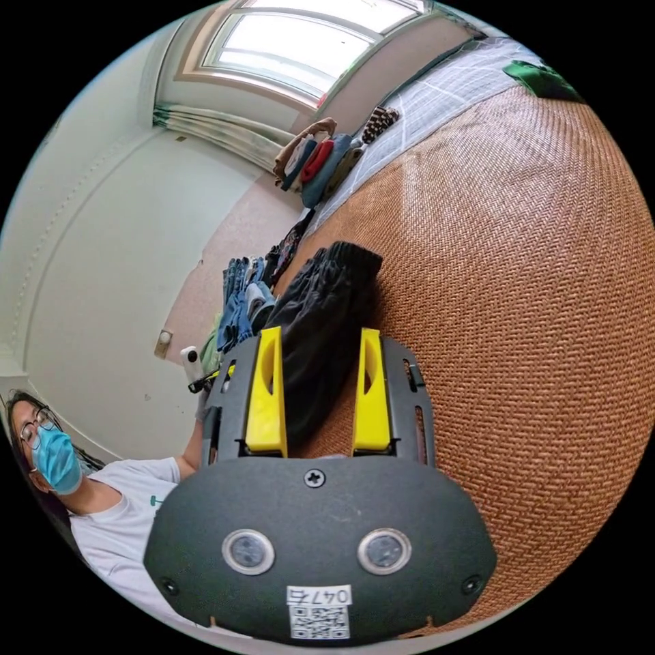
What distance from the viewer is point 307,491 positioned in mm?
41

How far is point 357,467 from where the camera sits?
0.05 meters

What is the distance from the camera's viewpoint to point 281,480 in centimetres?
4.3

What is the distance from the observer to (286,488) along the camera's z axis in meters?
0.04
